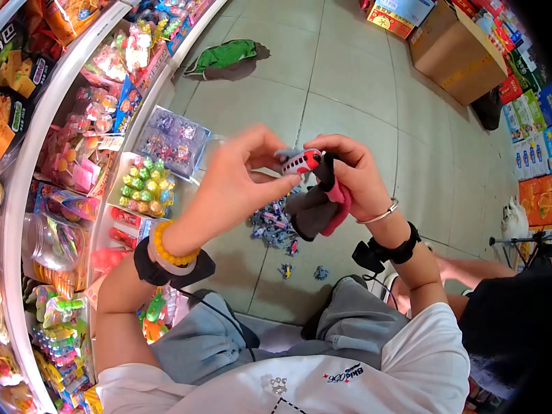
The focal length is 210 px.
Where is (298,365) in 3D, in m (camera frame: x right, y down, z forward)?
(0.040, 0.231, 0.245)

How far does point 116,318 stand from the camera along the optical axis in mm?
190

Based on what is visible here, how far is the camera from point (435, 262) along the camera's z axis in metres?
0.26

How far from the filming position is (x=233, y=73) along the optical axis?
66.1 cm

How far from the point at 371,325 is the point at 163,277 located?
0.31 m

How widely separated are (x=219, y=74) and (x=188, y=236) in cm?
70.8

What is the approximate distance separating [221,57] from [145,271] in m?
0.80

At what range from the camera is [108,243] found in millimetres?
433

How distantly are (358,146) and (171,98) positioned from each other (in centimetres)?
71.1

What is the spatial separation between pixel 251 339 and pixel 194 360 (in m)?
0.44

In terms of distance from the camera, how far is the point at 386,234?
252mm

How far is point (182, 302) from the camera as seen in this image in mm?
548

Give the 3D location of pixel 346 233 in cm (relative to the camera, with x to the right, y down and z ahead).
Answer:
(22.9, 8.5, 65.4)

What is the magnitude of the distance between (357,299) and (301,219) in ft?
0.91

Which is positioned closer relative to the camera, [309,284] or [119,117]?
[119,117]

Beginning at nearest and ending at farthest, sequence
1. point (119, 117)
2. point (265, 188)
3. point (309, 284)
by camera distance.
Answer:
point (265, 188) → point (119, 117) → point (309, 284)

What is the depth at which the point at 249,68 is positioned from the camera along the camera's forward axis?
67.0cm

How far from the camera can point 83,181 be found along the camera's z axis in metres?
0.34

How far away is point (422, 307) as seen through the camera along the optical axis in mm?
242

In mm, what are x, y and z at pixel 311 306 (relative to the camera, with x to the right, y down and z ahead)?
(120, 315, 616)

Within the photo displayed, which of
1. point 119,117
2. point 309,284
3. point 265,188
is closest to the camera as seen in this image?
point 265,188
